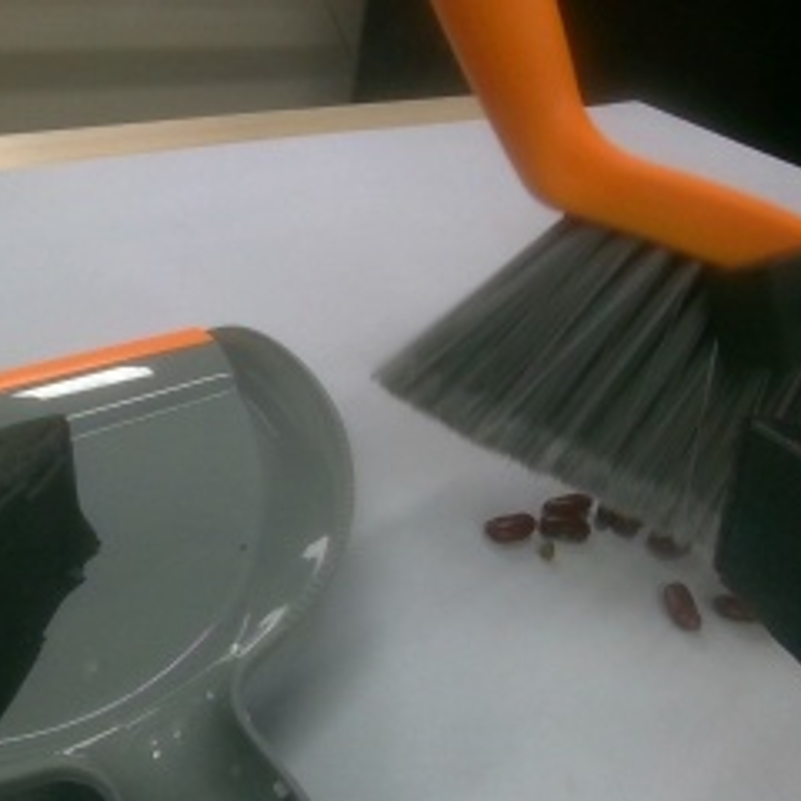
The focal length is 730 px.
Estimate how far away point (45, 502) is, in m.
0.077
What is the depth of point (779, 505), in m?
0.081
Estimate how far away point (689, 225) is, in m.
0.159
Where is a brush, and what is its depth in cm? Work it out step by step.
Position in the image: (572, 368)
Opposite edges: (527, 462), (726, 190)
Apparent size = sqrt((726 - 527)^2 + (462 - 190)^2) = 337 px
Actual size ≈ 7.4 cm
Distance from the camera = focal length * actual size / apparent size = 730 * 7.4 / 337 = 16.0 cm
